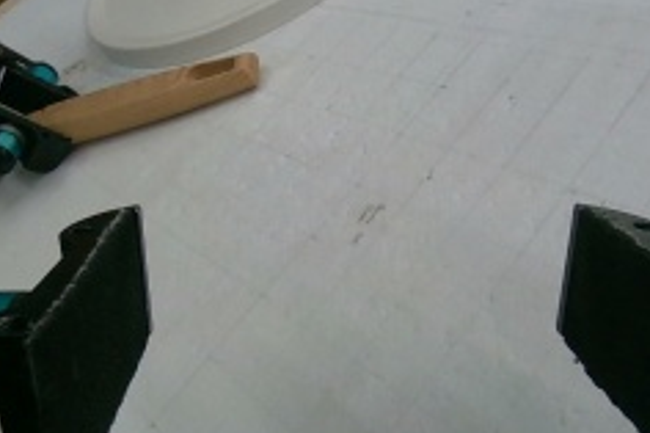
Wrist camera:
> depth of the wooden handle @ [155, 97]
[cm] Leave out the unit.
26
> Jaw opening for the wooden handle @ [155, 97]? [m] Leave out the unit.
0.02
